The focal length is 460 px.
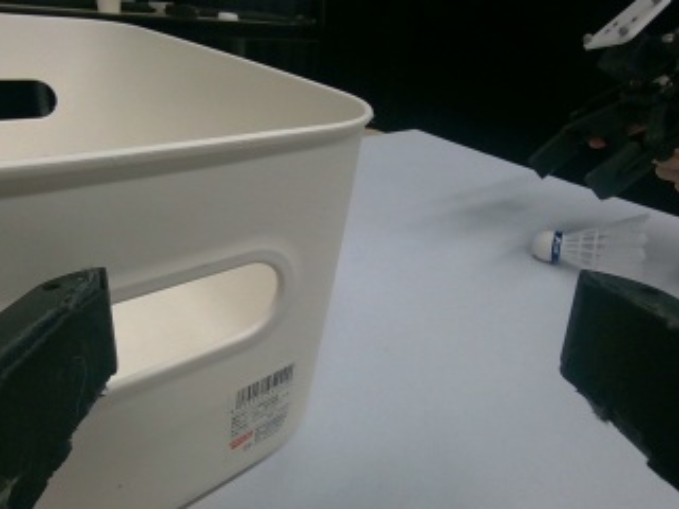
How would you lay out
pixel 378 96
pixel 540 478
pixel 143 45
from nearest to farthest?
pixel 540 478 → pixel 143 45 → pixel 378 96

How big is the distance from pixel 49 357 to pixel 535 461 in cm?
23.1

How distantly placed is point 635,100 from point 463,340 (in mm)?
252

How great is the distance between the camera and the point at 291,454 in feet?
0.679

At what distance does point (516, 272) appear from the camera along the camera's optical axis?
15.54 inches

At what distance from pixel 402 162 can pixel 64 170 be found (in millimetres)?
539

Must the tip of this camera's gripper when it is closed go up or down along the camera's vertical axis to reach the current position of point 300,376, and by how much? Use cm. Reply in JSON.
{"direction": "down", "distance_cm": 4.4}

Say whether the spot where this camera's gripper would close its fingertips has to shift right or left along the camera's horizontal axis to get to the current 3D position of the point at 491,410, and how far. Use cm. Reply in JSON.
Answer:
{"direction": "right", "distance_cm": 8.1}

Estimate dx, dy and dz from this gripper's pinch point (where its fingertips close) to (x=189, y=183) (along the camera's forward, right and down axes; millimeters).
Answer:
(-1, -37, -25)

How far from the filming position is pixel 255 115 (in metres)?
0.207

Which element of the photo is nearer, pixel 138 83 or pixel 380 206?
pixel 138 83

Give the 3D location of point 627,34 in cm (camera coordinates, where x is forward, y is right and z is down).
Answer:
(36.6, 21.6, -16.6)

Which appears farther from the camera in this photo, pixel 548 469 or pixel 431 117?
pixel 431 117

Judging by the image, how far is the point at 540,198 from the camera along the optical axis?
560mm

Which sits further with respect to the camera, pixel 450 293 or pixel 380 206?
pixel 380 206

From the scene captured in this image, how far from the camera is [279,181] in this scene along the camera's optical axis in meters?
0.134

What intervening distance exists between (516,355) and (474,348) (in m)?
0.027

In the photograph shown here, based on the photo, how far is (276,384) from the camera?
0.605 ft

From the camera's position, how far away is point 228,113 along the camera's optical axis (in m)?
0.222

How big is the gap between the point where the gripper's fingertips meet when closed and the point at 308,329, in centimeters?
7.2

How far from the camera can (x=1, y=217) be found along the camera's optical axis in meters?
0.086

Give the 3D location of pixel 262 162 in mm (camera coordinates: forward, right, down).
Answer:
(126, -22, -26)

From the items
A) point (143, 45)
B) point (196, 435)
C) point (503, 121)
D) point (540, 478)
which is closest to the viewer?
point (196, 435)

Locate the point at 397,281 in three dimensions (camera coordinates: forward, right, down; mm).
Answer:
(352, 43, 20)

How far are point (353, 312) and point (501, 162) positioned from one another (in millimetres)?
451

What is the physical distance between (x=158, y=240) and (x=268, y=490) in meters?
0.129

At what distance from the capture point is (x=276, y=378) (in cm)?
18.3
